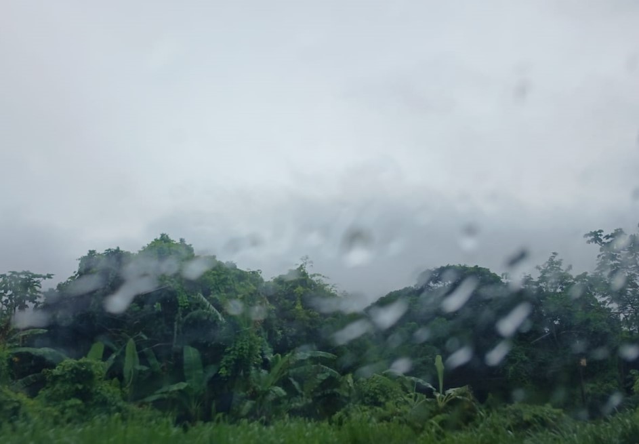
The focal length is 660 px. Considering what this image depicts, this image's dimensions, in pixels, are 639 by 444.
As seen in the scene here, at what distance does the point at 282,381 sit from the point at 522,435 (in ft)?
30.3

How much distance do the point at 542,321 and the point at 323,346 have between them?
8.98 meters

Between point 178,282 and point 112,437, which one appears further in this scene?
point 178,282

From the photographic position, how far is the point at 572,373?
2450 cm

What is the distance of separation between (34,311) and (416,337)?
1482cm

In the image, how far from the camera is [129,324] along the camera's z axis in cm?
1898

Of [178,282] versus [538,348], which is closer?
[178,282]

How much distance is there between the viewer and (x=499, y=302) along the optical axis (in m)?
26.9

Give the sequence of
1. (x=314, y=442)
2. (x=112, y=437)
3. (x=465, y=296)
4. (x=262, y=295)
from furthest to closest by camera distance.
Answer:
(x=465, y=296), (x=262, y=295), (x=314, y=442), (x=112, y=437)

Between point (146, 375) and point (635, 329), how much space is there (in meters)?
17.0

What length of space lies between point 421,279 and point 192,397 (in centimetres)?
1640

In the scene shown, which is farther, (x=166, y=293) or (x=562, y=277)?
(x=562, y=277)

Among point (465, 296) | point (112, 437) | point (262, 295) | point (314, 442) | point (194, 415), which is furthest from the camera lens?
point (465, 296)

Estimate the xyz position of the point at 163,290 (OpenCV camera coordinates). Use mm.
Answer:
(-4412, 1937, 18594)

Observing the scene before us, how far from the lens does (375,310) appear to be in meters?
30.5

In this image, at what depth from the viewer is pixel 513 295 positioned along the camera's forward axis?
88.1 ft

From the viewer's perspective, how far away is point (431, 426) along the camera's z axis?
12562mm

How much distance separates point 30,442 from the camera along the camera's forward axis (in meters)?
6.82

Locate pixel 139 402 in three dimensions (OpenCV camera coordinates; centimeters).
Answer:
(-437, 440, 1598)

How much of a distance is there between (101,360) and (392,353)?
12.3m

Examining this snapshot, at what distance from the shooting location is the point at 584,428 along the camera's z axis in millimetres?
10727

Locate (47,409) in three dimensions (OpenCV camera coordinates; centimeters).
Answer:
(-478, 330, 1153)

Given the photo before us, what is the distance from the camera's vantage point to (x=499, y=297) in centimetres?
2709
